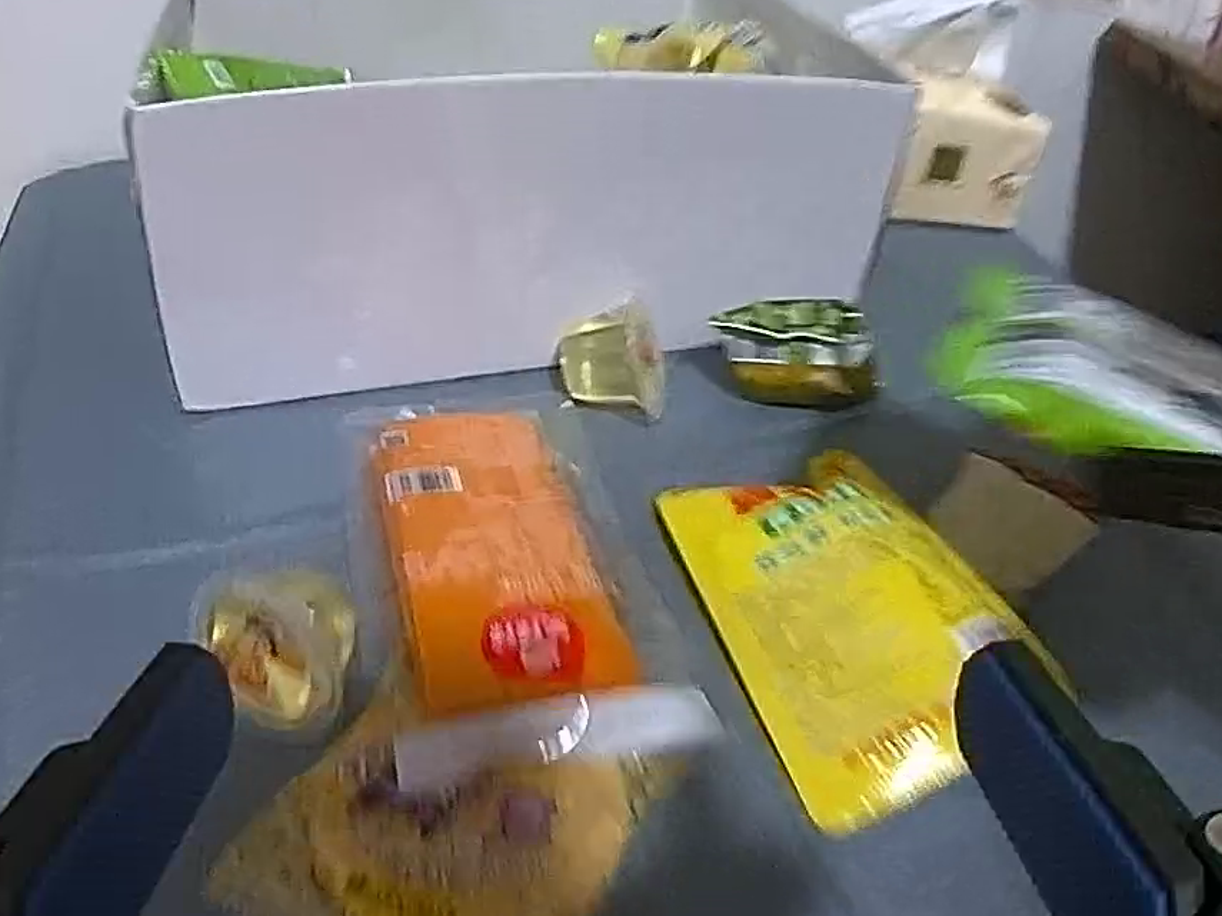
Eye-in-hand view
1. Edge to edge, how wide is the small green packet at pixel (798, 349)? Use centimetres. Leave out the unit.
5.7
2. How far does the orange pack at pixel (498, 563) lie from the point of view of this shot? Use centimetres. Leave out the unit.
23.6
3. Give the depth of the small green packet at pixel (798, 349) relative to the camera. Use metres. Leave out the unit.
0.322
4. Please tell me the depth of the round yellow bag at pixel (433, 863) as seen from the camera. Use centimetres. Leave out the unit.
17.3
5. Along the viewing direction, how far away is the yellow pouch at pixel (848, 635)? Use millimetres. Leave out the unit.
235
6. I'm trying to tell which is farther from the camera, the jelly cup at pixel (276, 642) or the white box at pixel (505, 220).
white box
